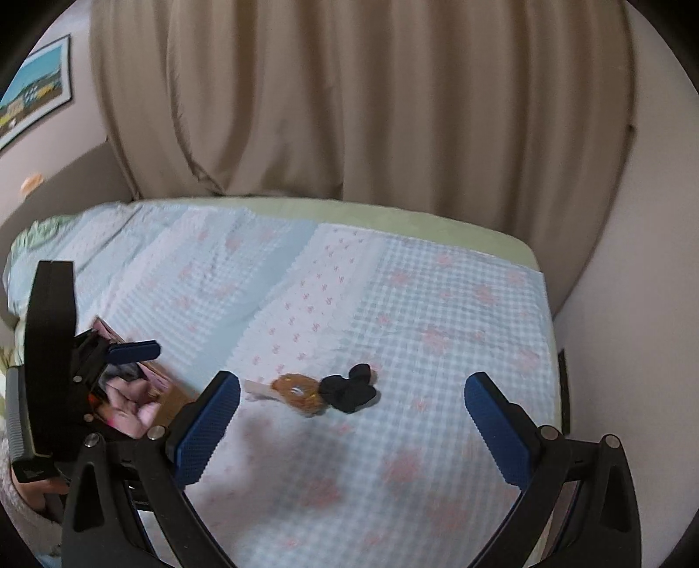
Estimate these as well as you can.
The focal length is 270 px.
(1) The spot at (x=263, y=330) is how far from the spot at (x=254, y=114)?
A) 40.6 centimetres B) 65.5 centimetres C) 169.9 centimetres D) 105.5 centimetres
Solution: B
(2) The spot at (x=184, y=435) is how far from the spot at (x=548, y=163)?
A) 22.6 centimetres B) 40.5 centimetres C) 72.8 centimetres
Solution: C
(3) The spot at (x=468, y=96) is how far from the spot at (x=446, y=189)?
A) 9.4 centimetres B) 15.8 centimetres C) 26.6 centimetres
Solution: C
(4) Give me the depth of the spot at (x=446, y=189).
A) 64.0 centimetres B) 42.5 centimetres C) 28.2 centimetres D) 96.4 centimetres
Solution: A
(5) Is the spot at (x=246, y=406) nearer to the point the photo was taken from than the spot at (x=548, y=163)?
A) Yes B) No
Solution: A
(6) Compute the depth of the spot at (x=184, y=435) in camera coordinates.
A) 6.4 centimetres B) 4.5 centimetres
Solution: A
